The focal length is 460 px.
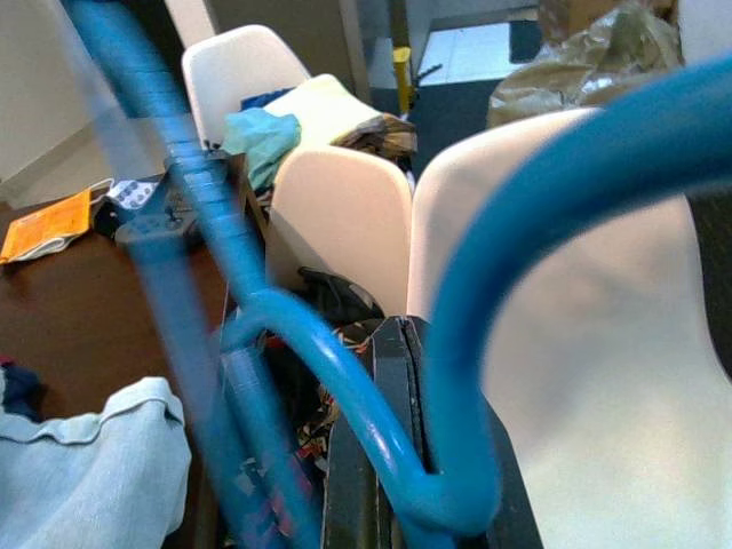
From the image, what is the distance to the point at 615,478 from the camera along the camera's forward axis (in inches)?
20.44

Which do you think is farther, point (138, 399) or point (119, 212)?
point (119, 212)

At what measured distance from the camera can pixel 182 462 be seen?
300 millimetres

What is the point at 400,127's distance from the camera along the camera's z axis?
103.2 cm

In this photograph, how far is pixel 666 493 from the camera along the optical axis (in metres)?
0.506

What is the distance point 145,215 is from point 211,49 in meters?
0.728

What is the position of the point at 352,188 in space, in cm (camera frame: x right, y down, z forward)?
(-2.0, -9.6, 57.8)

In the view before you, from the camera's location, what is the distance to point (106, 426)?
284 mm

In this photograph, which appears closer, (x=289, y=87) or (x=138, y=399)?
(x=138, y=399)

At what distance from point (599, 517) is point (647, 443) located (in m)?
0.100

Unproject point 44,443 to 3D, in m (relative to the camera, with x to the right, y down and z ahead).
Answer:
(-0.207, 0.114, 0.292)

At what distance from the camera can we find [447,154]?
40.8cm

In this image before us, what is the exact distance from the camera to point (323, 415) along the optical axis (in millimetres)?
550

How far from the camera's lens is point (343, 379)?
0.065 m

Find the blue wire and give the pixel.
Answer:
[446, 491]

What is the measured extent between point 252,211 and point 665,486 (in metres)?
0.613

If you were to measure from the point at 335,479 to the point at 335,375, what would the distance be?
0.014 meters

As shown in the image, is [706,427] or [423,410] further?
[706,427]
